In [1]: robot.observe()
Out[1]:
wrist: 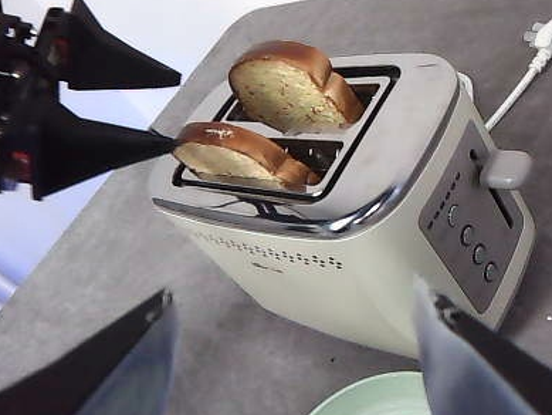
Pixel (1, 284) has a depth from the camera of 154 centimeters.
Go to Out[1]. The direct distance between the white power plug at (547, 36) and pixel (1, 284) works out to 135 centimeters.
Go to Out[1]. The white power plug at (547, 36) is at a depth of 60 centimeters.
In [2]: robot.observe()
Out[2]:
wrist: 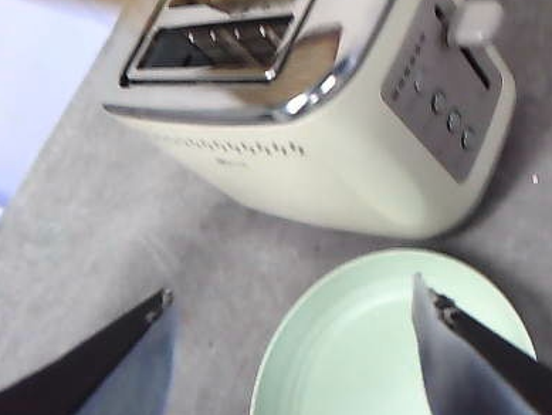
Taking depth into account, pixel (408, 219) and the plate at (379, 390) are 11 centimeters apart.
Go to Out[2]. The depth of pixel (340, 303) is 45 centimeters.
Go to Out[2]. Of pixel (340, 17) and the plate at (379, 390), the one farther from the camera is the plate at (379, 390).
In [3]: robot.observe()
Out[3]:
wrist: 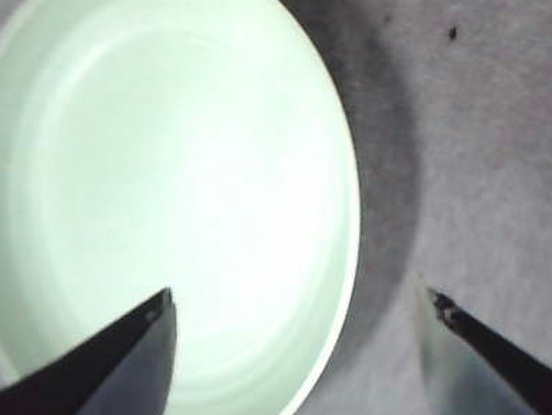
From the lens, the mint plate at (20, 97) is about 28 centimeters away.
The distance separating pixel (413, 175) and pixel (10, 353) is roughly 19 centimeters.
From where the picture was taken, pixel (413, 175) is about 22 centimeters away.
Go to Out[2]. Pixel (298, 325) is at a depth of 46 centimeters.
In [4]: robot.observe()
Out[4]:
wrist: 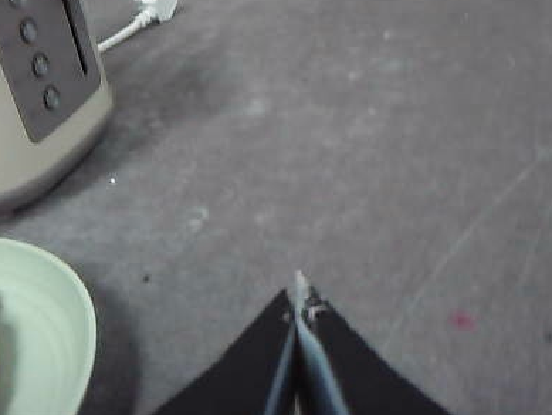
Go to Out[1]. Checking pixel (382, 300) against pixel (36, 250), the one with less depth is pixel (382, 300).
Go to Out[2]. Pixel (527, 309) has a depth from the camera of 39 centimeters.
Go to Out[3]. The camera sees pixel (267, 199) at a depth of 24 centimeters.
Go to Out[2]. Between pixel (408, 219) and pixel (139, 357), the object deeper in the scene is pixel (408, 219).
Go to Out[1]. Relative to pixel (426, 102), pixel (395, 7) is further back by 46 centimeters.
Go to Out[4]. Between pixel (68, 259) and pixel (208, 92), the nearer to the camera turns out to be pixel (68, 259).
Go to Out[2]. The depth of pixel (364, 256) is 45 centimeters.
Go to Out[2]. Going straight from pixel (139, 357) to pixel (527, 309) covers 34 centimeters.
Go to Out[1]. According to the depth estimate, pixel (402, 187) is 36 centimeters from the camera.
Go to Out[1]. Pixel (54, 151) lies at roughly 37 centimeters from the camera.
